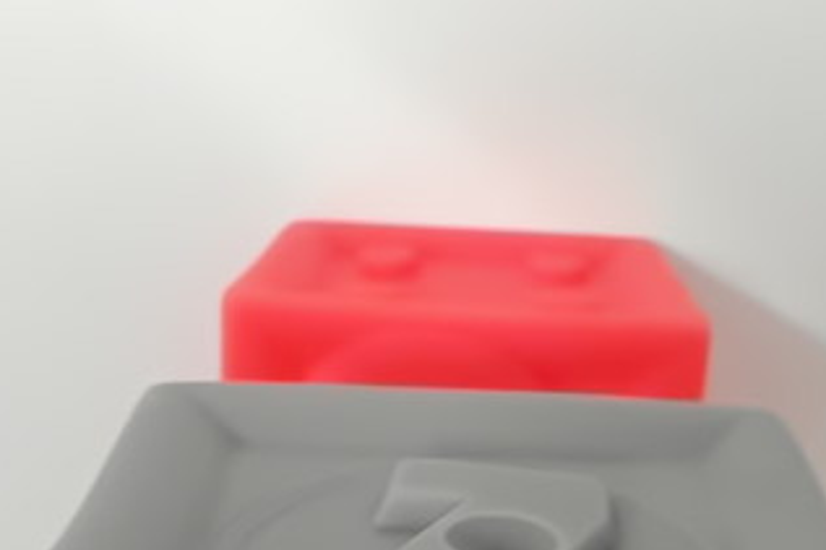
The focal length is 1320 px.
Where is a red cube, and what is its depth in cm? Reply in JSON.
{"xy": [379, 306], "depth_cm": 14.3}
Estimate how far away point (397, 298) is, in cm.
14.7
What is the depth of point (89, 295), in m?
0.19
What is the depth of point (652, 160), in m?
0.19
